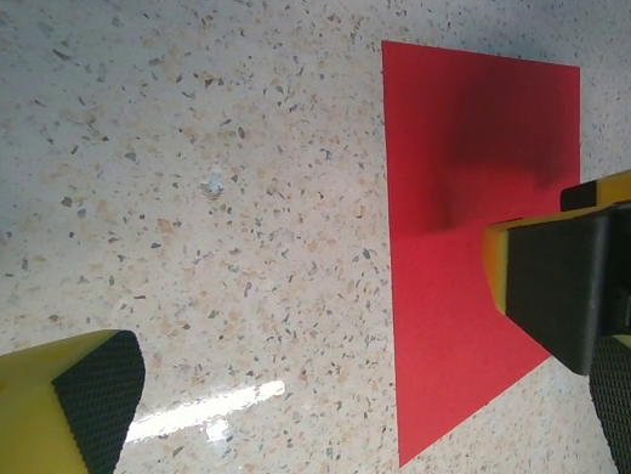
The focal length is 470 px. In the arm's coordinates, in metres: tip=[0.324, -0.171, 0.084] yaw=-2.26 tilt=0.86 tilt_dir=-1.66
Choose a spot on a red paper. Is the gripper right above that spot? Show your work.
Red paper: at (484, 127)
Where the gripper would land: (201, 285)
Error right in the picture ≈ 0.153 m
Error up in the picture ≈ 0.058 m
Picture right, in the arm's axes = (cos(yaw), sin(yaw)) = (cos(-2.26), sin(-2.26)) = (-0.636, -0.772)
Picture up, in the arm's axes = (-sin(yaw), cos(yaw)) = (0.772, -0.636)
Move = error right × picture right + error up × picture up = 0.153 × (-0.636, -0.772) + 0.058 × (0.772, -0.636) = (-0.053, -0.155) m
New position = tip + move = (0.324, -0.171) + (-0.053, -0.155) = (0.271, -0.326) m
Distance to move = √((-0.053)² + (-0.155)²) = 0.164 m
Lined up (within 0.02 m)? 0.164 ≥ 0.02, so no
